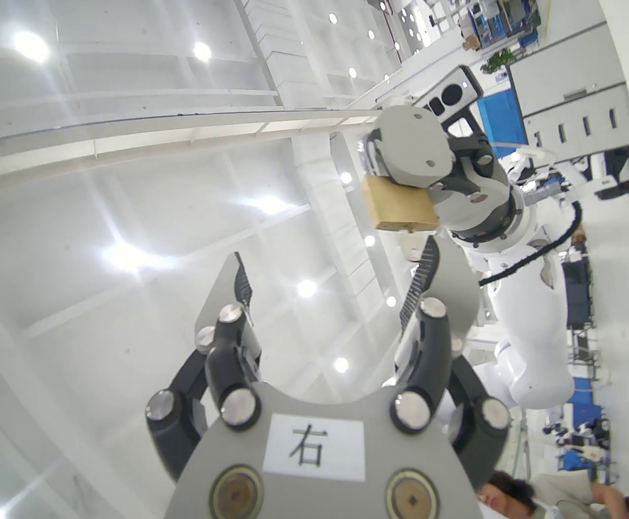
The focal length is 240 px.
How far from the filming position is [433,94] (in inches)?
8.66

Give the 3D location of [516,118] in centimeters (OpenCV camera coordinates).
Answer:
(146.3, -93.9, 160.0)

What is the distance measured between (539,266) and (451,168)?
26.5cm

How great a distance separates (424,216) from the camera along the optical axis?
147 millimetres

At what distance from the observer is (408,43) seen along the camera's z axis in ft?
15.778

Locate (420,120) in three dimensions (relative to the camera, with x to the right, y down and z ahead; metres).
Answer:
(0.076, -0.091, 0.164)

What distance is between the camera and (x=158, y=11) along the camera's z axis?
2.276m

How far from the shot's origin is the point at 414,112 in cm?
16.7

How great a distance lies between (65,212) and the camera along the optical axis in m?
1.699

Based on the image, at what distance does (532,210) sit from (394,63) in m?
6.599

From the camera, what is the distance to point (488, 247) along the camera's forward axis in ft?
0.795

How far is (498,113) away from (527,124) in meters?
0.238

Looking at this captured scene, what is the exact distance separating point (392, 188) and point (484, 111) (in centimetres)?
221.8

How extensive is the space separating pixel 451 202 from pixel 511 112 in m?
2.153

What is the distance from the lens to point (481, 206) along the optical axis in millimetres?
189

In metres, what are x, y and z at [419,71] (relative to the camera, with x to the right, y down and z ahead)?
(1.866, -3.158, 4.013)

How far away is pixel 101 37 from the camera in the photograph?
1.920m
